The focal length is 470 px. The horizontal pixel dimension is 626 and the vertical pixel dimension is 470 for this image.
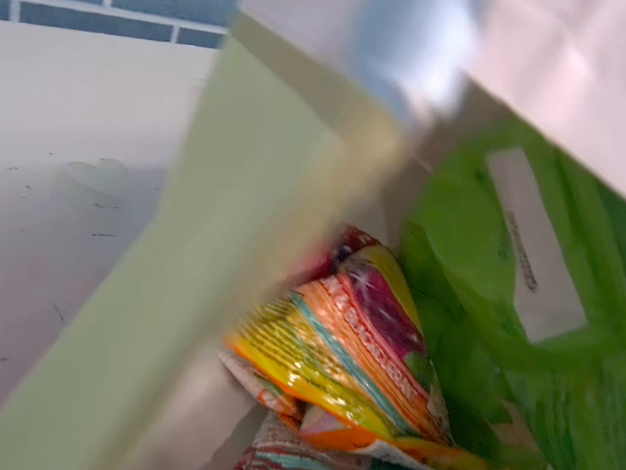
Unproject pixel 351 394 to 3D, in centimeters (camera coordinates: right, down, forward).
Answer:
(1.4, 5.3, 16.2)

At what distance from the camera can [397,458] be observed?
0.521 ft

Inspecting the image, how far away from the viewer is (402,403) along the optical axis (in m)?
0.162

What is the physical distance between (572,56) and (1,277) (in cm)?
26.4

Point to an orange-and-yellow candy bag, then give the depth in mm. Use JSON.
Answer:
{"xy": [350, 369], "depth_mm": 164}

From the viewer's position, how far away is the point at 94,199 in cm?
30.5

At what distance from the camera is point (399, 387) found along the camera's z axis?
16.4 cm

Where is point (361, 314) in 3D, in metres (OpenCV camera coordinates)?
(0.019, 0.028, 0.170)

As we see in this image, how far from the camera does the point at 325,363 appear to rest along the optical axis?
0.541ft

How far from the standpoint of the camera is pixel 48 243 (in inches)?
10.72

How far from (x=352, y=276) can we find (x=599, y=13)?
132 mm

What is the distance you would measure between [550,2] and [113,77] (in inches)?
15.51

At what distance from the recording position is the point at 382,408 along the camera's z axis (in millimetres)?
161

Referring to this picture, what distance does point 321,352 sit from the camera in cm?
16.6

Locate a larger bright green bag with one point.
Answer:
(577, 339)
